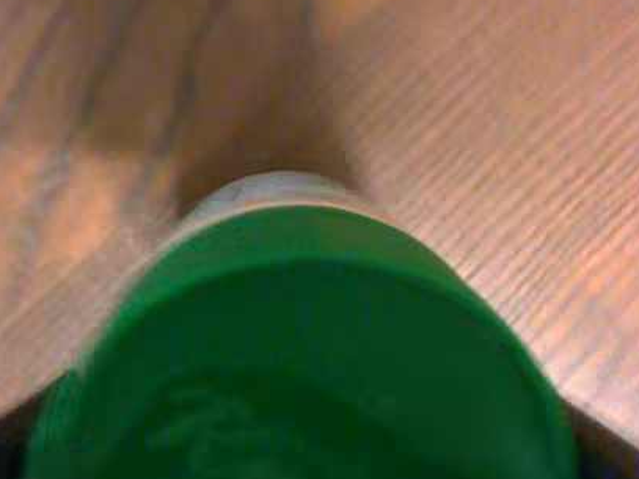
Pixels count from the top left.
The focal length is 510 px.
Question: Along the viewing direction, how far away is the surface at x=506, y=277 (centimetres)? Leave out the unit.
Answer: 16.9

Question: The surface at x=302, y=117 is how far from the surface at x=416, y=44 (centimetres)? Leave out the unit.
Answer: 4.0

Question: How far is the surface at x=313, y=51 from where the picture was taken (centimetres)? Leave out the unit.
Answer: 14.8

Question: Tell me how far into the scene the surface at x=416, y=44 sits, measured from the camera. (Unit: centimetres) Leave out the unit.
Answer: 15.0

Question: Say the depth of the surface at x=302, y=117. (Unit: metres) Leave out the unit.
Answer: 0.152

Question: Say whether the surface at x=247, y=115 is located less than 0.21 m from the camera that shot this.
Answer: Yes

